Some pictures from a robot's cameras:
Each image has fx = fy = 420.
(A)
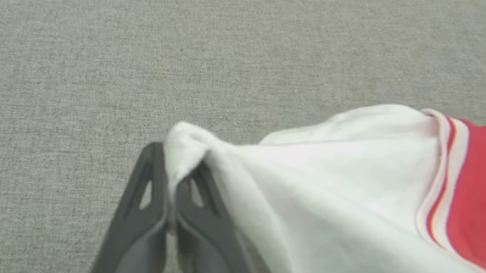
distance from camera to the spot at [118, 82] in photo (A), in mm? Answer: Close to 214 millimetres.
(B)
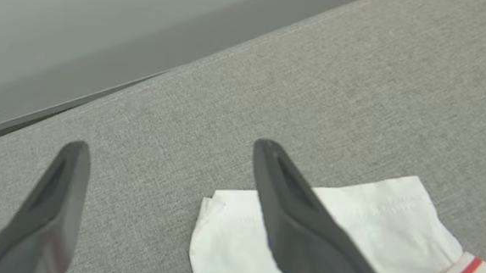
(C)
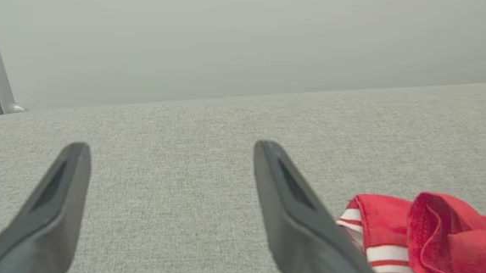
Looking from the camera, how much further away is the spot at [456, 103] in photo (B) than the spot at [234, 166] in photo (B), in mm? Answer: About 39 millimetres further away.
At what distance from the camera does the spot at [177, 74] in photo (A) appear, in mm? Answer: That's 226 millimetres.
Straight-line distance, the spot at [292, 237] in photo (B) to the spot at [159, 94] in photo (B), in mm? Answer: Straight line: 198 millimetres.
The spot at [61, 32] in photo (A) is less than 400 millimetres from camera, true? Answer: Yes
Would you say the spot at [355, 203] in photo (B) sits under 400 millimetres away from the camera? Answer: Yes
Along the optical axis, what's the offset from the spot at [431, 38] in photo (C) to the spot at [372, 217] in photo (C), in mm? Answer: -427 millimetres.
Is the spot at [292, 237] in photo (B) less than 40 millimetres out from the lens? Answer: No
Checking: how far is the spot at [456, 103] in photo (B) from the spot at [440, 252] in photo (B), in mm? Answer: Looks like 97 millimetres.
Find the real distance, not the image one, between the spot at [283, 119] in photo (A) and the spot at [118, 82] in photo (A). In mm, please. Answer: I'd say 89 millimetres.
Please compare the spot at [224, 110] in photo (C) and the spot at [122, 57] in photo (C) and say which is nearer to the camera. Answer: The spot at [224, 110] in photo (C) is the nearer one.
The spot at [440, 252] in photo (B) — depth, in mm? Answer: About 232 millimetres from the camera.
